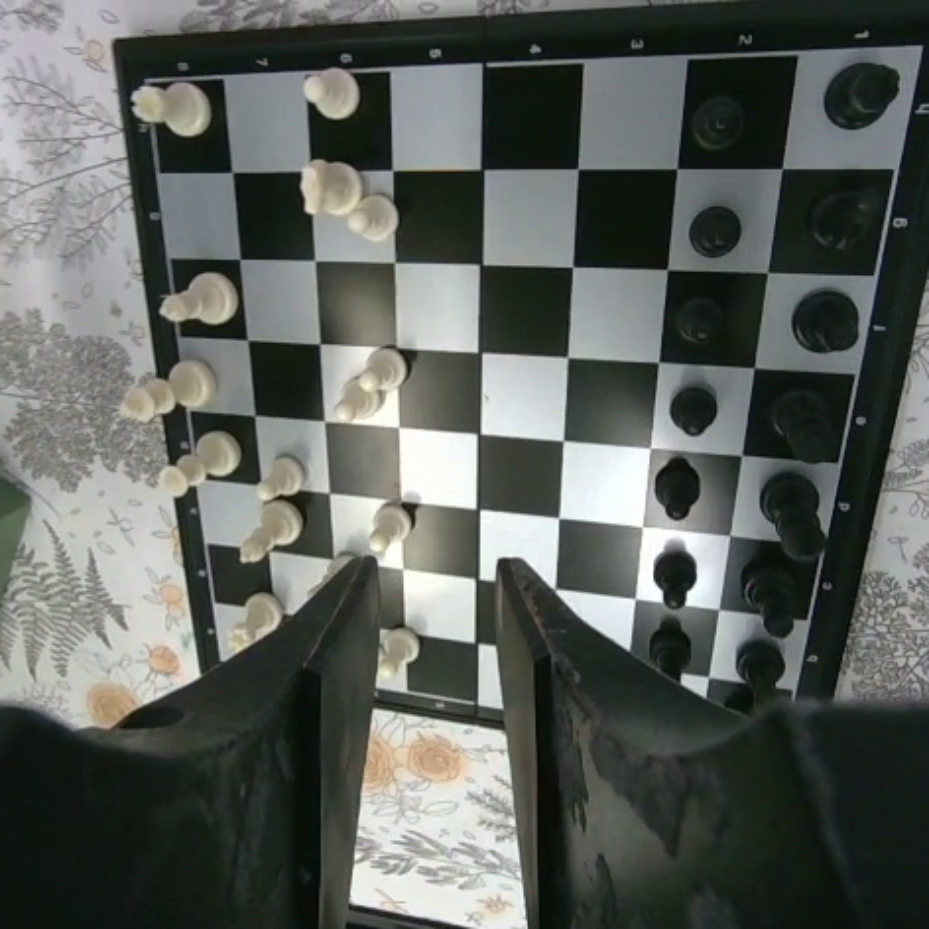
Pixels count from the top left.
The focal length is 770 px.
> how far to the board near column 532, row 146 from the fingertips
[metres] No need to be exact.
Approx. 0.17 m.
